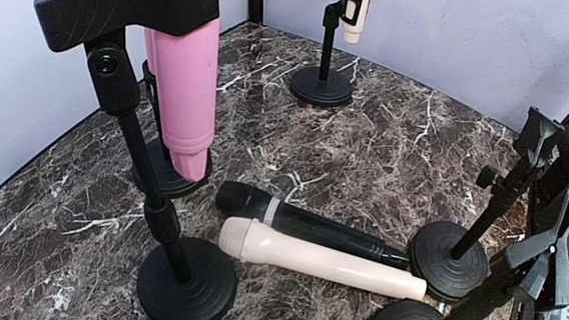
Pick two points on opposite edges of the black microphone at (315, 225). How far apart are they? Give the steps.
Real span ≈ 23.0 cm
Opposite edges: (217, 193), (406, 256)
Apparent span = sqrt((406 - 217)^2 + (256 - 193)^2) = 199 px
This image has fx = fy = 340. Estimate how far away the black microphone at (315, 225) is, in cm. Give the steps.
Distance from the camera = focal length * real span / apparent span = 340 * 23.0 / 199 = 39.3 cm
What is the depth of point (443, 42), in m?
0.584
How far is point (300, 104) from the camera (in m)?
0.558
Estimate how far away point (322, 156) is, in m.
0.482
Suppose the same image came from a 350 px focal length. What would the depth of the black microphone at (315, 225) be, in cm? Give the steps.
Distance from the camera = focal length * real span / apparent span = 350 * 23.0 / 199 = 40.5 cm
